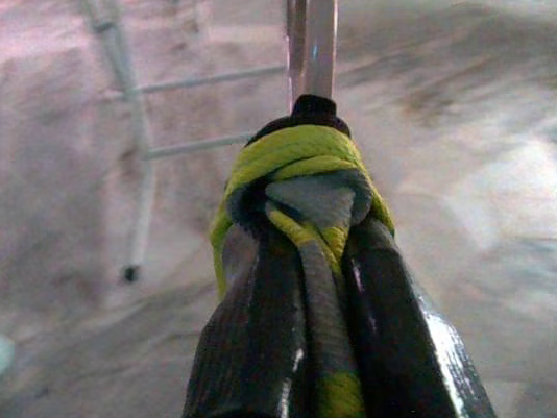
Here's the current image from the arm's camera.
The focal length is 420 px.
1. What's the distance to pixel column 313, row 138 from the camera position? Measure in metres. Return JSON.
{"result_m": 0.083}
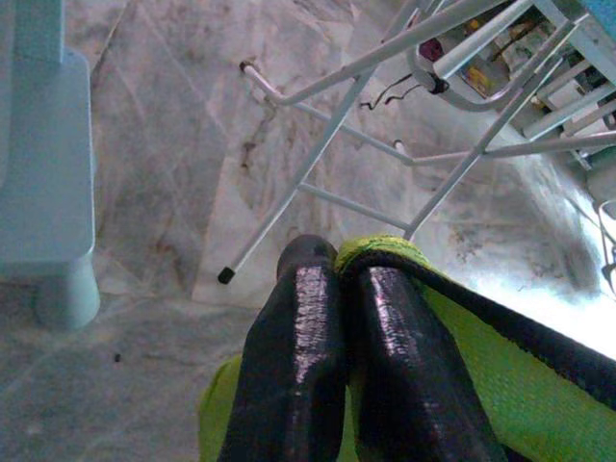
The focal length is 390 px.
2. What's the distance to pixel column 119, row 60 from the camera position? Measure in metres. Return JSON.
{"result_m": 0.869}
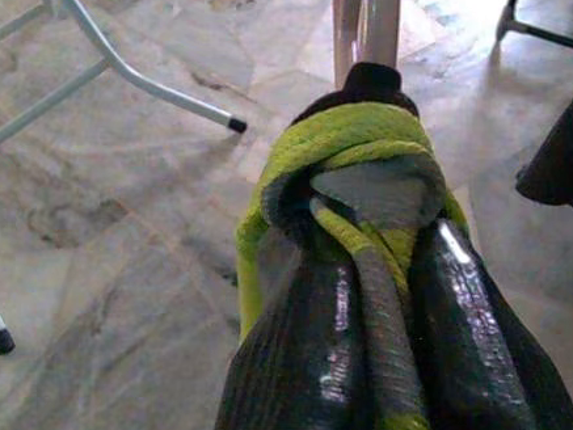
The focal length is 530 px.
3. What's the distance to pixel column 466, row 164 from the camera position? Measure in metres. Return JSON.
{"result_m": 0.925}
